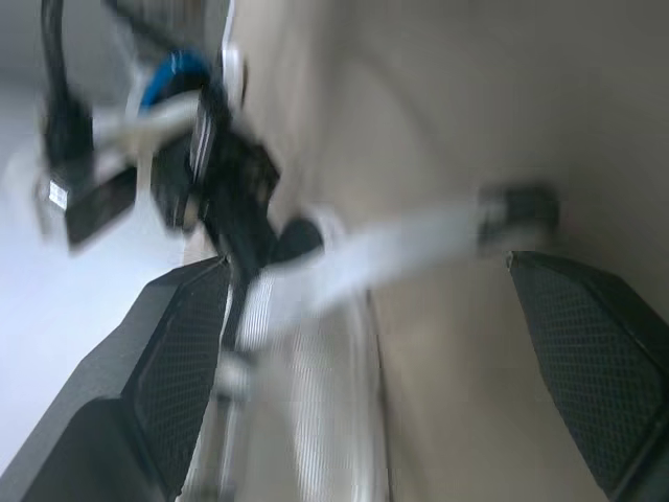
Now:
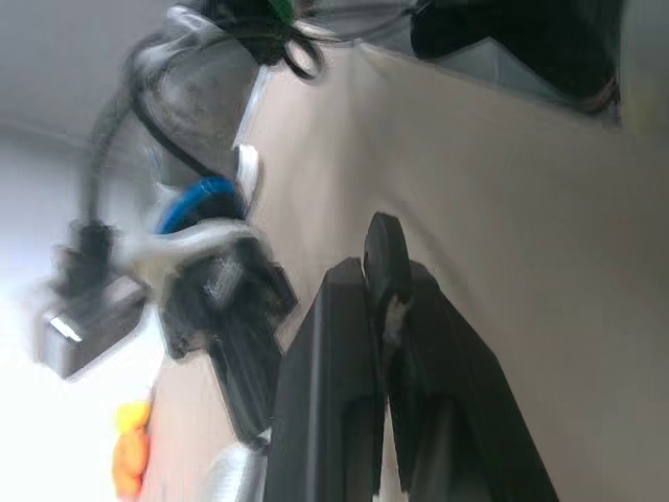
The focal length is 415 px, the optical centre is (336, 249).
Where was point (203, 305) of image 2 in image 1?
[187, 177]
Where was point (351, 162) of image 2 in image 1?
[323, 33]
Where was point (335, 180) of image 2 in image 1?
[309, 56]
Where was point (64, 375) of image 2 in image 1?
[69, 246]
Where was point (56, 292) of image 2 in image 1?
[43, 167]
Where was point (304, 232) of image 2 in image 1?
[287, 117]
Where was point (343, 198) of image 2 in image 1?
[318, 71]
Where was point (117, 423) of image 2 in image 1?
hidden
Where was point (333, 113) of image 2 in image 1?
out of view
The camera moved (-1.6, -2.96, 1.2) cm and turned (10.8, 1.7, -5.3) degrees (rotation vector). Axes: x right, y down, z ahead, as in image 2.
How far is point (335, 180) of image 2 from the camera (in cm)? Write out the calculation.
Match in image 1: (309, 56)
Lens distortion: small
Corrected for the turn = (309, 56) rotated by (-10.8, -1.7, 5.3) degrees = (312, 142)
Disparity in y = 142 - 180 = -38 px
Pixels from centre = 142 - 249 = -107 px
Depth = (focal length * move down - pixels from centre * move ahead) / disparity = (415 * (-2.96) - (-107) * 1.2) / (-38) = (-1228.4 - (-128.4)) / (-38) = -1100 / (-38) = 28.9 cm
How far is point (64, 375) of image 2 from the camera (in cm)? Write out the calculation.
Match in image 1: (69, 246)
Lens distortion: small
Corrected for the turn = (69, 246) rotated by (-10.8, -1.7, 5.3) degrees = (46, 299)
Disparity in y = 299 - 375 = -76 px
Pixels from centre = 299 - 249 = 50 px
Depth = (focal length * move down - pixels from centre * move ahead) / disparity = (415 * (-2.96) - 50 * 1.2) / (-76) = (-1228.4 - 60) / (-76) = -1288.4 / (-76) = 17.0 cm
